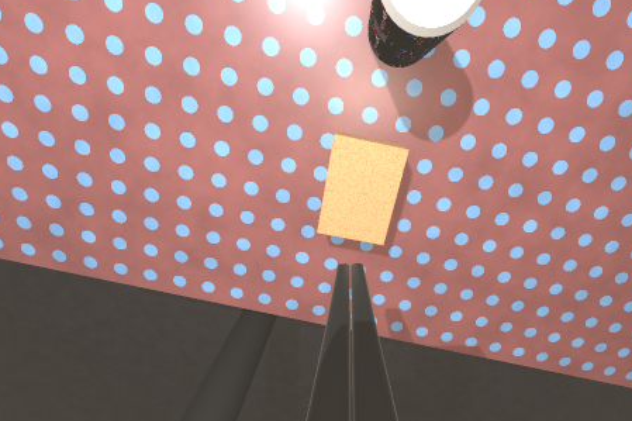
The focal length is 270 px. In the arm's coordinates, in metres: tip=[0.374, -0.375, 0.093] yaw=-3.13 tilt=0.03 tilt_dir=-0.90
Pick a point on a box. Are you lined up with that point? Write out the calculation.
Box: pixel (361, 187)
Where the gripper would land: (352, 198)
Gap right in the picture ≈ 0.008 m
Gap up in the picture ≈ 0.011 m
Picture right, in the arm's axes = (cos(yaw), sin(yaw)) = (cos(-3.13), sin(-3.13)) = (-1.000, -0.012)
Picture up, in the arm's axes = (-sin(yaw), cos(yaw)) = (0.012, -1.000)
Move = gap right * picture right + gap up * picture up = 0.008 * (-1.000, -0.012) + 0.011 * (0.012, -1.000) = (-0.008, -0.011) m
New position = tip + move = (0.374, -0.375) + (-0.008, -0.011) = (0.366, -0.386) m
Distance to move = sqrt((-0.008)^2 + (-0.011)^2) = 0.014 m
Lined up (within 0.02 m)? 0.014 < 0.02, so yes
